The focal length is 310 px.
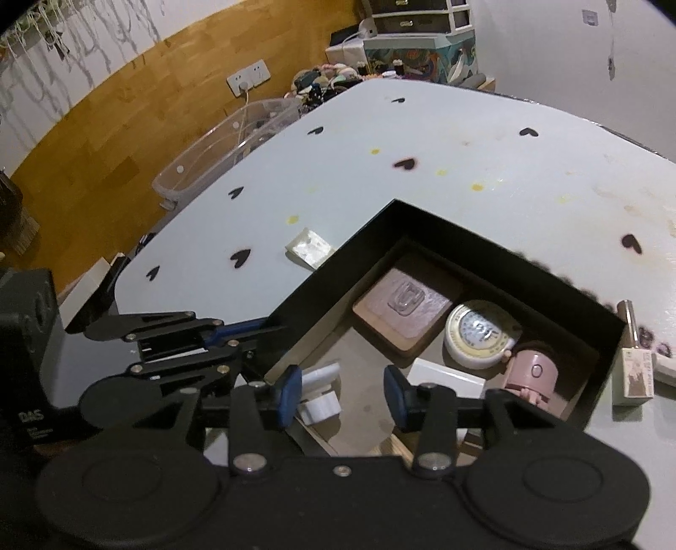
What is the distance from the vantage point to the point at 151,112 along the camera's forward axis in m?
0.76

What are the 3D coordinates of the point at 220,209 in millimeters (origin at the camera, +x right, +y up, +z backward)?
(-191, 129, -445)

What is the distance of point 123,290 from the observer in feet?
1.38

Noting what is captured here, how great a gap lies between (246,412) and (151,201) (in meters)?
1.13

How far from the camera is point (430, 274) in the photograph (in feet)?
0.82

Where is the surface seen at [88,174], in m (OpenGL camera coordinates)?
(-0.836, 0.385, -0.712)

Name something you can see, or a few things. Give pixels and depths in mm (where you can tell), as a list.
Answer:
- flat white box (448, 375): 190 mm
- pink cylinder (530, 372): 179 mm
- pearly flat tile (309, 250): 326 mm
- round white tin (480, 334): 209 mm
- cream bottle box (632, 364)
- black open box (461, 239): 212 mm

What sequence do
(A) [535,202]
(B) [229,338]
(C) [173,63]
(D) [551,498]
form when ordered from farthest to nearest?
(C) [173,63], (A) [535,202], (B) [229,338], (D) [551,498]

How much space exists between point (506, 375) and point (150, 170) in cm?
113.8

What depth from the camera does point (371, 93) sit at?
0.55 m

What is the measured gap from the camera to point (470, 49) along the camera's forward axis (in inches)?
33.93

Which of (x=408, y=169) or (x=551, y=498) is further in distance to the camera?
(x=408, y=169)

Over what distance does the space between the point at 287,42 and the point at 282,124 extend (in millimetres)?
683

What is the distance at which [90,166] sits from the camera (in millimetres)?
704

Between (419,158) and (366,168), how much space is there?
72 millimetres

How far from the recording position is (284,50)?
94.2cm

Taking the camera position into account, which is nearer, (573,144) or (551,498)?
(551,498)

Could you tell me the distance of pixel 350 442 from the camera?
0.693 ft
